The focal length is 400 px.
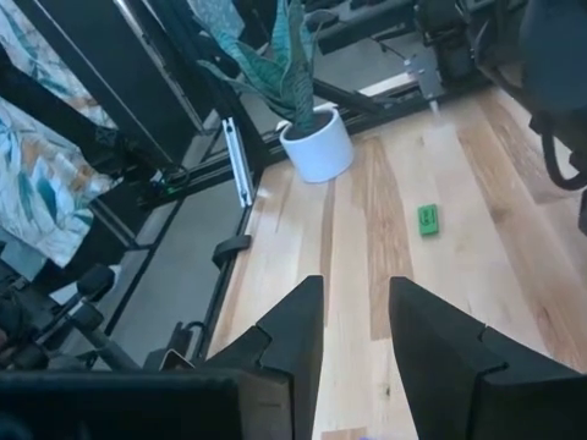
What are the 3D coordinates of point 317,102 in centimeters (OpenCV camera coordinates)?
(4.5, -21.3, 71.8)

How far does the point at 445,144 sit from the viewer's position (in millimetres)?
524

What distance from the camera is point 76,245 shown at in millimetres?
2242

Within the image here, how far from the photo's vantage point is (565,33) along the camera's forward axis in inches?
7.00

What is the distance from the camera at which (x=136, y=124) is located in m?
3.040

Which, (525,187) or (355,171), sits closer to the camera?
(525,187)

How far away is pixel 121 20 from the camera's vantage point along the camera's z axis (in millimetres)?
3243

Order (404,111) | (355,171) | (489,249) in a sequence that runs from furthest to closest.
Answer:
1. (404,111)
2. (355,171)
3. (489,249)

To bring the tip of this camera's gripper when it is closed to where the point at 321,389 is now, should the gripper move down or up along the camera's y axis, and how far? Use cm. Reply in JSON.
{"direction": "down", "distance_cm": 12.6}

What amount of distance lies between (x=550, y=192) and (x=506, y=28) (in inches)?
8.51

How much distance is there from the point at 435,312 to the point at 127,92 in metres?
3.366

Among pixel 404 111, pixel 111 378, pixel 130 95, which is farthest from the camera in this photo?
pixel 130 95

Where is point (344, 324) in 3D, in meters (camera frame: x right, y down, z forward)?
(0.049, 0.100, 0.379)

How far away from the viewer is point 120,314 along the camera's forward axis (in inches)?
85.61

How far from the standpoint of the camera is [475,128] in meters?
0.519

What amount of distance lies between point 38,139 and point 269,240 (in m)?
2.186

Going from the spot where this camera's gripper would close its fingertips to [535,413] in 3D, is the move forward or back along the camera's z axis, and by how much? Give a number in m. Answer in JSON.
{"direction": "back", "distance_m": 0.064}

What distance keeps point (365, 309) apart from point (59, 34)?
9.870 ft

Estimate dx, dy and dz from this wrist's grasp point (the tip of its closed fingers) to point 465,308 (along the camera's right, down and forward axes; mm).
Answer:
(130, 57, 222)

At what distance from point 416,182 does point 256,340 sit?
45.7 centimetres

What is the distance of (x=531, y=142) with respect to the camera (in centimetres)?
44.8

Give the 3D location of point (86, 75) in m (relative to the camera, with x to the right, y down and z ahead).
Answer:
(-1.377, -0.967, 2.739)

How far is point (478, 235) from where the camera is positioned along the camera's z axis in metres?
0.383

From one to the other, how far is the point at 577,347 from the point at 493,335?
266 mm

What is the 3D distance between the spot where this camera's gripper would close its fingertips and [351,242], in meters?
0.360

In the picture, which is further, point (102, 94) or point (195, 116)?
point (195, 116)

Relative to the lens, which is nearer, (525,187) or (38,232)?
(525,187)
